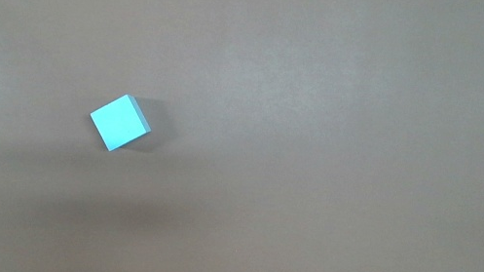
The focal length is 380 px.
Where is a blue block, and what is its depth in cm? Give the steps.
Location: (120, 122)
Endpoints: (99, 133), (140, 111)
Size in the image = sqrt((140 - 99)^2 + (133 - 111)^2) = 47 px
Physical size ≈ 6.5 cm
Distance = focal length * physical size / size in the image = 380 * 6.5 / 47 = 52.6 cm
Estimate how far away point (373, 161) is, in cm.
56.9
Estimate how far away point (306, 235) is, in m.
0.585
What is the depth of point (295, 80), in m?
0.564
